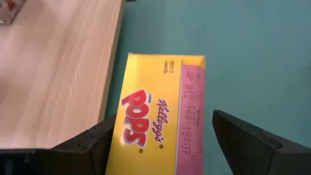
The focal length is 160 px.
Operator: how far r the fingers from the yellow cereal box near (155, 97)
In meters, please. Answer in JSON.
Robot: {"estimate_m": 0.041}
